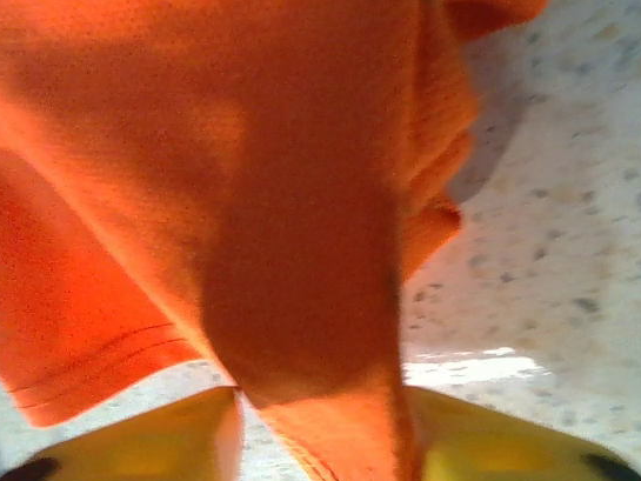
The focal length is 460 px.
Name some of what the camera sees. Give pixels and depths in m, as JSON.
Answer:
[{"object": "t-shirt", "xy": [226, 128], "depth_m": 0.080}]

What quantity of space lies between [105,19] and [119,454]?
0.072 meters

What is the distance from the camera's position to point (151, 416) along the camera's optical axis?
7.6cm

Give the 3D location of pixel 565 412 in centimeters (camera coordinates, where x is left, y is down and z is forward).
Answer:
(-5.3, 3.7, 10.0)

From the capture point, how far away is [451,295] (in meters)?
0.106

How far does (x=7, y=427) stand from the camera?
31.4 cm

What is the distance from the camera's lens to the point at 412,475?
79 mm

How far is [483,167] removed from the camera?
9.4 cm

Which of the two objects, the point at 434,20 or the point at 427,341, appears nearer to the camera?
the point at 434,20

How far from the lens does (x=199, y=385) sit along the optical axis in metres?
0.172

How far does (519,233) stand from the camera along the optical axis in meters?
0.094

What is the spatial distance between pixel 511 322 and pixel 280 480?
0.106 meters

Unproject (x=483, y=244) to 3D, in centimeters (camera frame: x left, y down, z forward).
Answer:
(-3.5, 0.1, 9.9)

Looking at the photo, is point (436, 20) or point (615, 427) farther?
point (615, 427)

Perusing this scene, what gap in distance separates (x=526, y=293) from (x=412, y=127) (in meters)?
0.045

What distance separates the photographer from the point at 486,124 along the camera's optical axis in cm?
9.1

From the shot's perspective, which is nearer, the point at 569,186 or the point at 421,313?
the point at 569,186

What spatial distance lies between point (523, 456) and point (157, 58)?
8.8 cm
